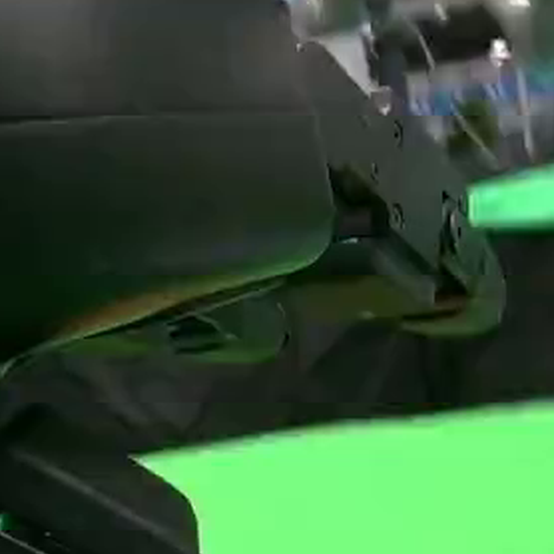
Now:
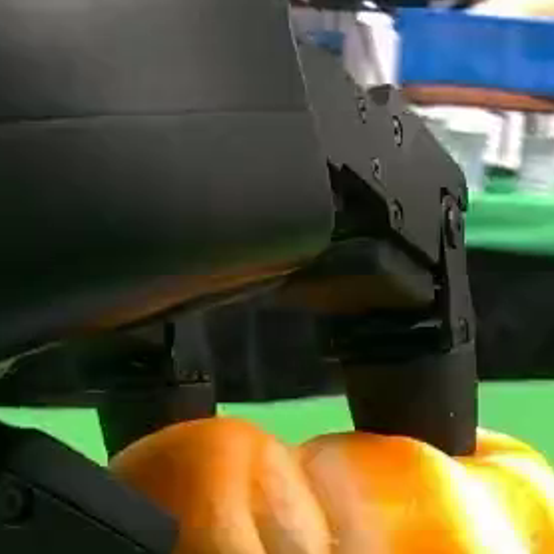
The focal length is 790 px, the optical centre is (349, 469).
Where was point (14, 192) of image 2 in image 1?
on the gripper
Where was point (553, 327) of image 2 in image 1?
out of view
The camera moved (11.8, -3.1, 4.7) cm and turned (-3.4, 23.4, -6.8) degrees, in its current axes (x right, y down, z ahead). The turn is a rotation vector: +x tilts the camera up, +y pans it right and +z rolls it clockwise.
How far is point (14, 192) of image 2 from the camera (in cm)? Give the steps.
Match in image 1: it moves with the camera, so can't triangulate
Depth: about 6.2 cm
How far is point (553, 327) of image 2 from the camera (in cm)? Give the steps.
Match in image 1: out of view, so can't triangulate
Depth: about 85.9 cm
